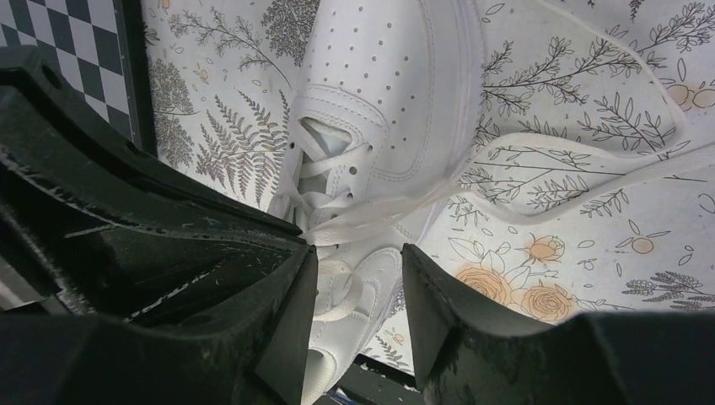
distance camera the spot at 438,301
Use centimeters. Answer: 8.6 centimeters
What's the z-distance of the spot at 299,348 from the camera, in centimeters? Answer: 10.8 centimeters
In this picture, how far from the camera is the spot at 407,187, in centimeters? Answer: 19.0 centimeters
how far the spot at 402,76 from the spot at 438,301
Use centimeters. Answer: 11.6 centimeters
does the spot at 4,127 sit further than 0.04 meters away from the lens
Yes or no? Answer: yes
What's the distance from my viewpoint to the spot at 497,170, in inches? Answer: 8.5 inches
